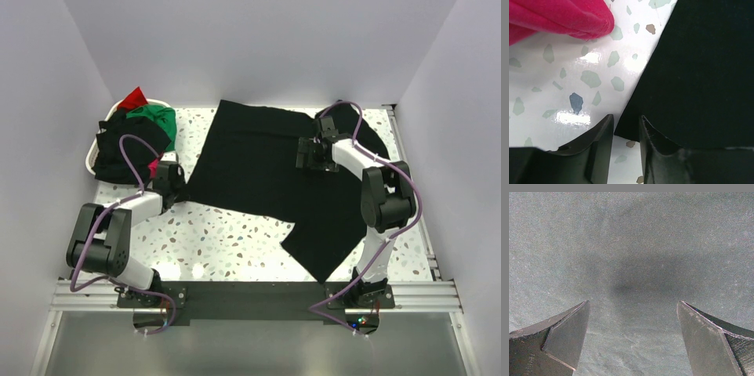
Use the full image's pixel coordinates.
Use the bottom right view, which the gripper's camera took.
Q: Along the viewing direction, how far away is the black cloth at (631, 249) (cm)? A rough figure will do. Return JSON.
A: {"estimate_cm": 16}
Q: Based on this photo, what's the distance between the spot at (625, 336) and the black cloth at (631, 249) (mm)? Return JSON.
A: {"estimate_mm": 115}
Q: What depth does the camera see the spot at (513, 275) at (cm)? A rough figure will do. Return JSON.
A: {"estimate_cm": 18}
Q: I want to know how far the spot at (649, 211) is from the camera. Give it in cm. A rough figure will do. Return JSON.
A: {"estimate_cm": 14}
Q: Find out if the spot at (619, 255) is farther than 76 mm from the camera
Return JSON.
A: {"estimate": true}
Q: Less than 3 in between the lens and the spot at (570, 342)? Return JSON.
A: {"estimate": false}
